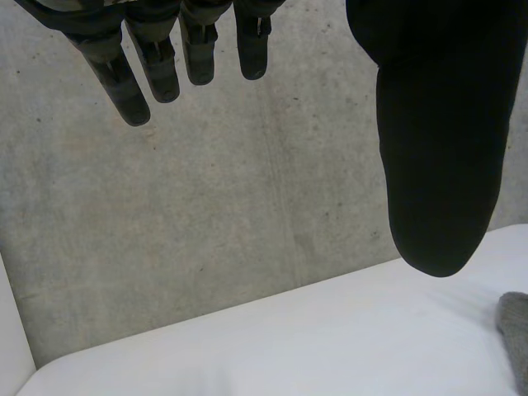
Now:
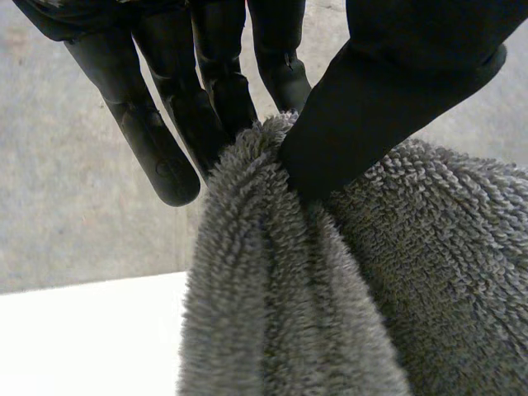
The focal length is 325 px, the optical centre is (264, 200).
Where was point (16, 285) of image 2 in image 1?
[178, 316]
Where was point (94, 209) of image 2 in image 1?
[221, 246]
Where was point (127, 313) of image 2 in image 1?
[267, 326]
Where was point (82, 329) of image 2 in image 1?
[238, 342]
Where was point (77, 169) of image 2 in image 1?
[204, 218]
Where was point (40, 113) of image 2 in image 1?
[172, 181]
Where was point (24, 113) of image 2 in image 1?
[162, 184]
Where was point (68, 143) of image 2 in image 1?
[194, 199]
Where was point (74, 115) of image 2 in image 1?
[195, 177]
